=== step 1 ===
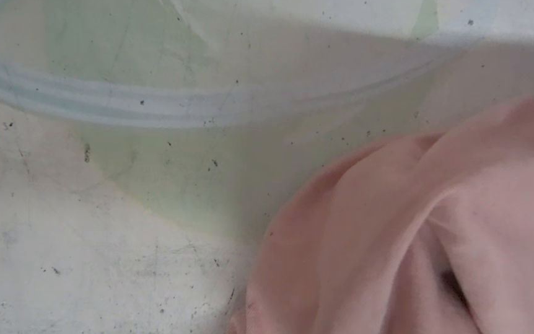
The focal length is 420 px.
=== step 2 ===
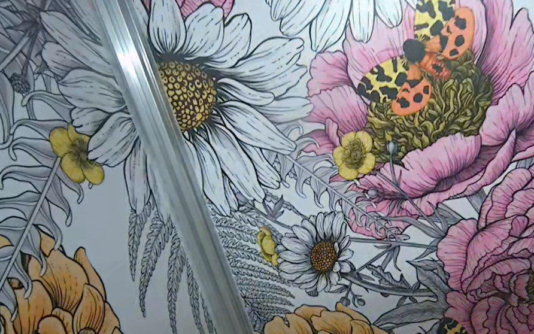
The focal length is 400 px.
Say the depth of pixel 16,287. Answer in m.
0.379
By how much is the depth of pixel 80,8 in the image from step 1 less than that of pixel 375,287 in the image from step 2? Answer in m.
0.364
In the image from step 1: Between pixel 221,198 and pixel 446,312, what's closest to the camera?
pixel 446,312
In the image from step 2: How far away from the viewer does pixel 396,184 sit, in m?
0.533
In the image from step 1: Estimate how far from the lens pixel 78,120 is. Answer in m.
0.204
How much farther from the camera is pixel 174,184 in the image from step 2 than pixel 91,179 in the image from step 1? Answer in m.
0.400
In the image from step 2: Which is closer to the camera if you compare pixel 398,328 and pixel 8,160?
pixel 8,160
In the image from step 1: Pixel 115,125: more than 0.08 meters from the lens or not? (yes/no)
Yes.
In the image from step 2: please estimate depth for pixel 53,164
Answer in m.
0.449
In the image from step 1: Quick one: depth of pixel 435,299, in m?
0.143
